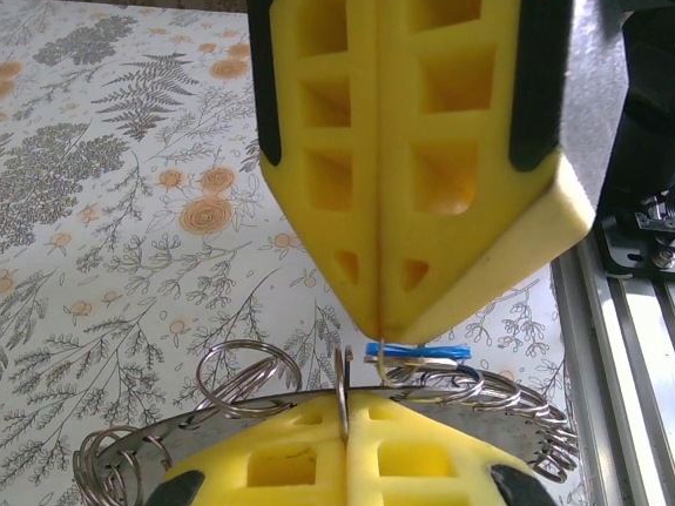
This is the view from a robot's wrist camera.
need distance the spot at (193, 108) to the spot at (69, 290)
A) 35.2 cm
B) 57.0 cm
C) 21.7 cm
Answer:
C
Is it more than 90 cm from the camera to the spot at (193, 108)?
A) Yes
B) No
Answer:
B
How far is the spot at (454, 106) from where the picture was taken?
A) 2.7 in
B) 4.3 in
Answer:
A
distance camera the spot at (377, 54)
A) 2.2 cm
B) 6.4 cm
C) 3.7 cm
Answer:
B
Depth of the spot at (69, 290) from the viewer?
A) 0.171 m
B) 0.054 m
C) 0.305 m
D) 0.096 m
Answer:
C
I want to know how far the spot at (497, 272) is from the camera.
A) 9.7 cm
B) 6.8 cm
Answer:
B
